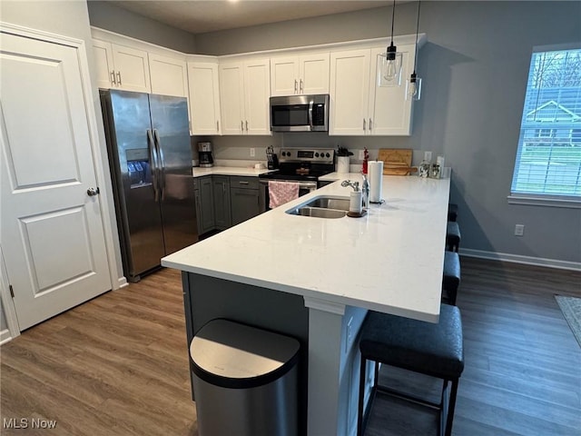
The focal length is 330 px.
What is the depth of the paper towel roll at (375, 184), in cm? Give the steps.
Opposite edges: (376, 160), (374, 203)
Actual size: about 29.7 cm
Size in pixels = sqrt((376 - 374)^2 + (203 - 160)^2) = 43 px
Depth = focal length * actual size / size in pixels = 330 * 29.7 / 43 = 227.9 cm
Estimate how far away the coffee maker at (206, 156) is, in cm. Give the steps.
Opposite edges: (204, 141), (206, 167)
Actual size: about 37.3 cm
Size in pixels = sqrt((206 - 204)^2 + (167 - 141)^2) = 26 px
Depth = focal length * actual size / size in pixels = 330 * 37.3 / 26 = 473.4 cm
